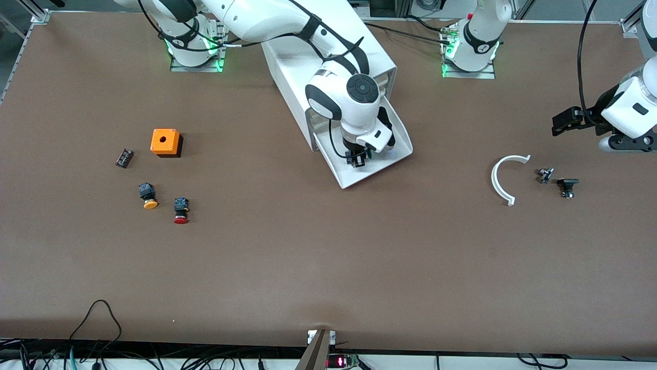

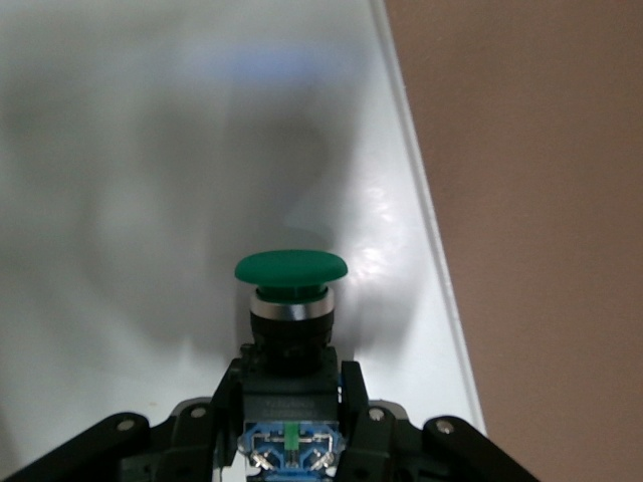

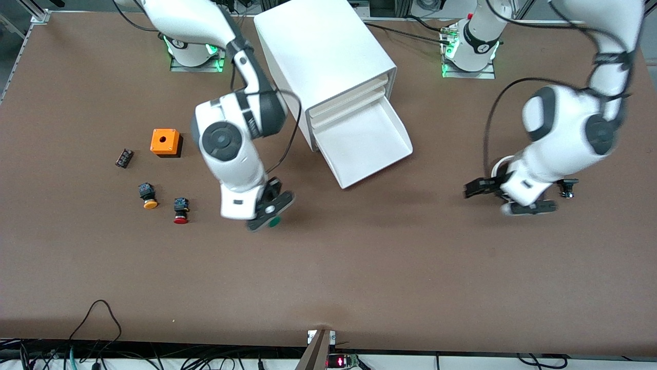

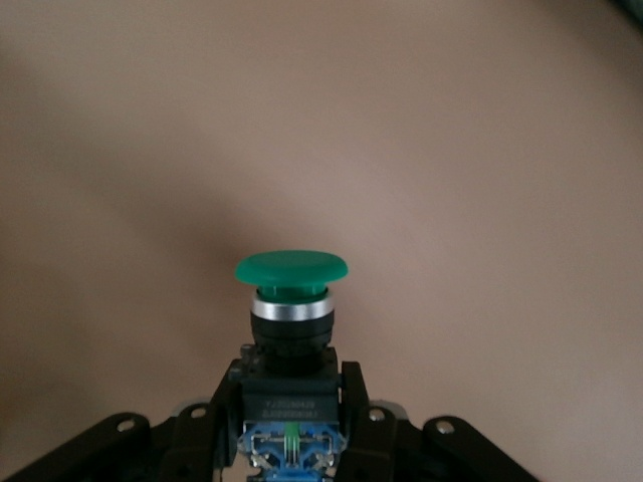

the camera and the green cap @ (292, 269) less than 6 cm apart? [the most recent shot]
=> No
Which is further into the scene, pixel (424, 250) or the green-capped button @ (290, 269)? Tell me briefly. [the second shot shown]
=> The farther one is pixel (424, 250).
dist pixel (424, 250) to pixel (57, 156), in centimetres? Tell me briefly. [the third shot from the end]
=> I'd say 16.6 cm.
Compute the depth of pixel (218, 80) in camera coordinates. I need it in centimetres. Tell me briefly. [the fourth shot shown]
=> Estimated at 31.1 cm.
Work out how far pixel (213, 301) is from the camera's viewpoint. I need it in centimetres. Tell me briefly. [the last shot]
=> It's about 32.4 cm away.
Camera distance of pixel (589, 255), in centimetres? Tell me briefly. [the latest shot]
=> That's 34.0 cm.
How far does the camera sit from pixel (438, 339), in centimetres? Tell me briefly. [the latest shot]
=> It's roughly 33.8 cm from the lens.
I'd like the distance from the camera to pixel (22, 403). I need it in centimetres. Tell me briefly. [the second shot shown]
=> Looks like 17.7 cm.
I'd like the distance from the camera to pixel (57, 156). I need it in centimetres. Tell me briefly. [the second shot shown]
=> About 16.5 cm from the camera.
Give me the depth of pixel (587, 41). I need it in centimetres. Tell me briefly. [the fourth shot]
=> Roughly 32.4 cm.
